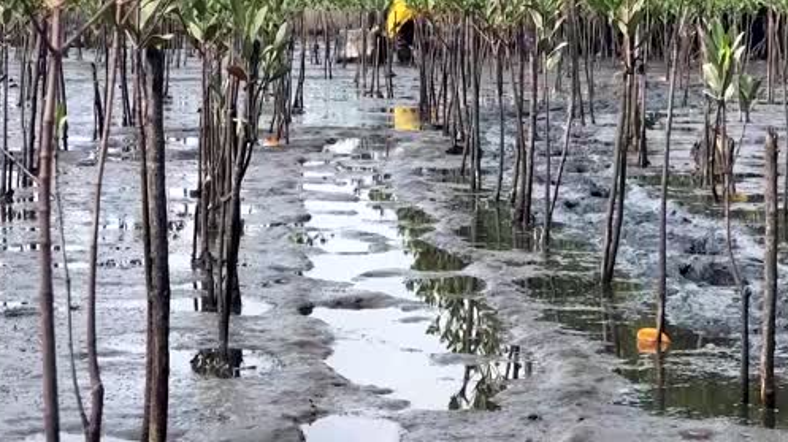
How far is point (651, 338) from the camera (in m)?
7.52
